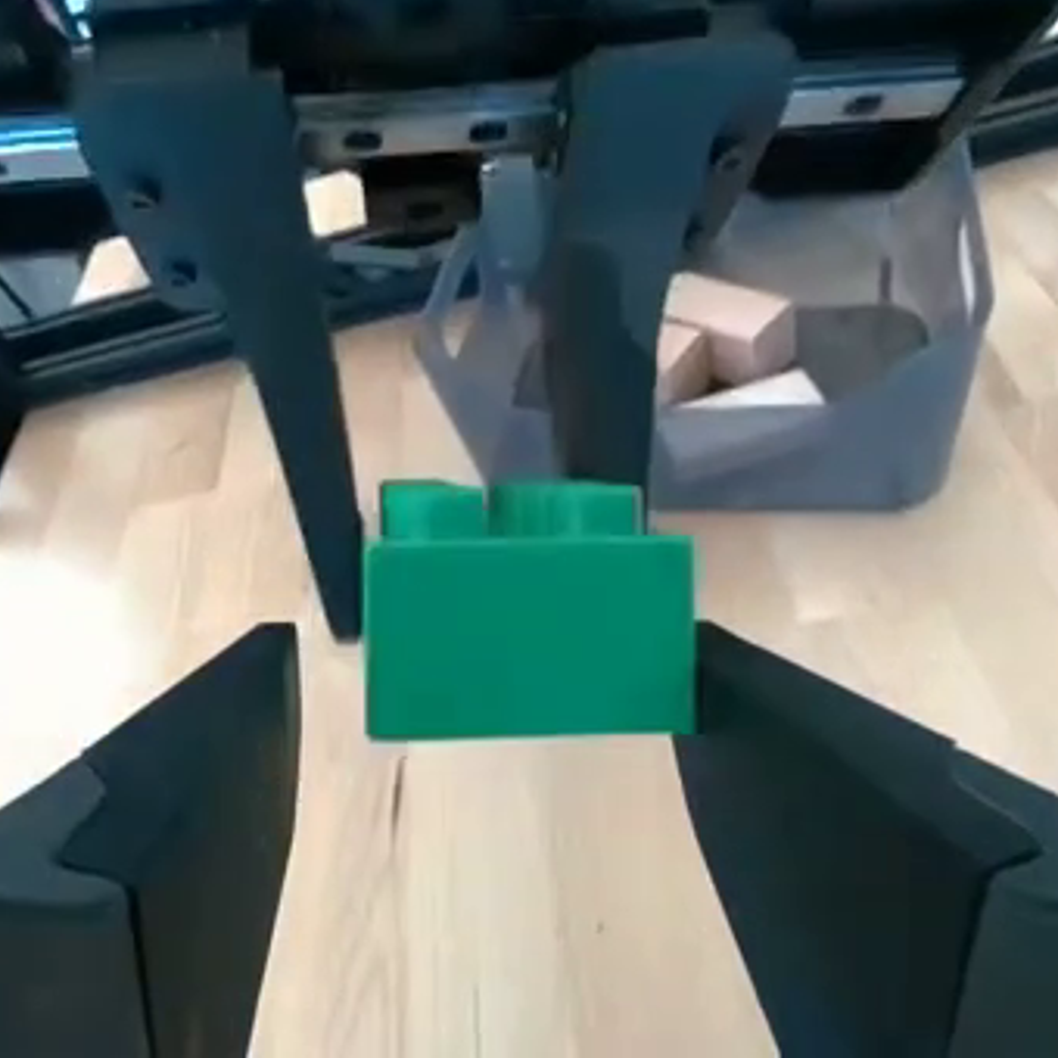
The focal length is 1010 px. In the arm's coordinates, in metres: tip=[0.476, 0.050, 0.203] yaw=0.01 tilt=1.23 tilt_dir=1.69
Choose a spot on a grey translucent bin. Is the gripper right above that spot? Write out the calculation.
Grey translucent bin: pixel (875, 406)
Spot straight below the gripper: (498, 664)
Gap right in the picture ~ 0.104 m
Gap up in the picture ~ 0.195 m
Picture right, in the arm's axes = (cos(yaw), sin(yaw)) = (cos(0.01), sin(0.01)) = (1.000, 0.010)
Picture up, in the arm's axes = (-sin(yaw), cos(yaw)) = (-0.010, 1.000)
Move = gap right * picture right + gap up * picture up = 0.104 * (1.000, 0.010) + 0.195 * (-0.010, 1.000) = (0.102, 0.196) m
Target = tip + move = (0.476, 0.050) + (0.102, 0.196) = (0.578, 0.246) m
Length of the move = sqrt(0.102**2 + 0.196**2) = 0.221 m
Lined up (within 0.02 m)? 0.221 >= 0.02, so no
